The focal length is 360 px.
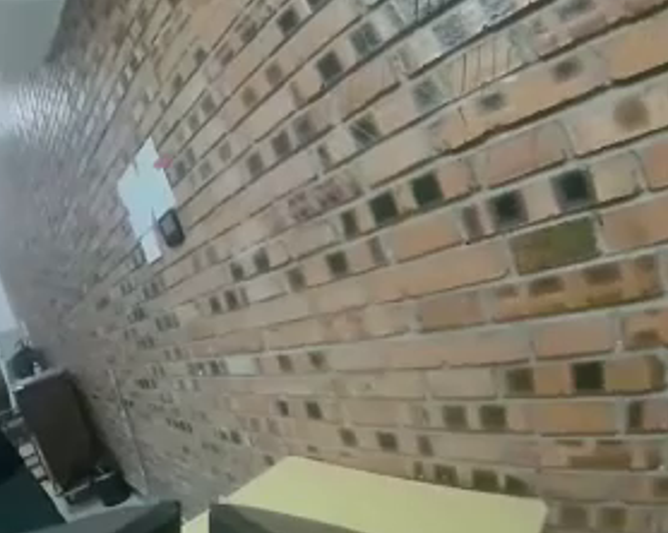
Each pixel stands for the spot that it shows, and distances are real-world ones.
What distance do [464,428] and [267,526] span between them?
0.61 meters

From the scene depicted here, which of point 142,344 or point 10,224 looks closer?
point 142,344

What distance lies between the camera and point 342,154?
2.081 feet

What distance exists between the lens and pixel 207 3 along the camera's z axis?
69.4 cm

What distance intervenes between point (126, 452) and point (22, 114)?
227.7cm

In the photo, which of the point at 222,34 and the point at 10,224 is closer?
the point at 222,34

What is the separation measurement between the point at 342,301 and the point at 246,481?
76.9 cm

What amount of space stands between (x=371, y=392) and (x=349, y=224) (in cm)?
31.9

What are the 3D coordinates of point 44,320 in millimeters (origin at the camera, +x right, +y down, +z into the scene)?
(-2440, 402, 2412)

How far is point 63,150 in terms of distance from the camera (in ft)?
4.32

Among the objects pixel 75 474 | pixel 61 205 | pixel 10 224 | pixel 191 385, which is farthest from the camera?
pixel 10 224

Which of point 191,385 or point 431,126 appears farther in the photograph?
point 191,385

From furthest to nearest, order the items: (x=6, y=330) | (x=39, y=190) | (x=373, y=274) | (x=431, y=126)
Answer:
1. (x=6, y=330)
2. (x=39, y=190)
3. (x=373, y=274)
4. (x=431, y=126)

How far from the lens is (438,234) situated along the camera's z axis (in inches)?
22.74

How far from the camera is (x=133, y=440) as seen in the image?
1.66 meters

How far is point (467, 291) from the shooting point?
0.57 metres

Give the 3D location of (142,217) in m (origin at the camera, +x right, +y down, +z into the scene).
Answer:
(-0.583, -0.174, 1.037)

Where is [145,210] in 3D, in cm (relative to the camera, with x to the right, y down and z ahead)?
(-56.1, -19.2, 101.6)

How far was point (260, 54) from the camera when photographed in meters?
0.66

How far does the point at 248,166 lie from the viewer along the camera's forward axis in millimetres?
752

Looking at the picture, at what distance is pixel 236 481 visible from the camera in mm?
1081

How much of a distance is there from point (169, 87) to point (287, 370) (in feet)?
2.51

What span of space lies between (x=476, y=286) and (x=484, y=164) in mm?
170
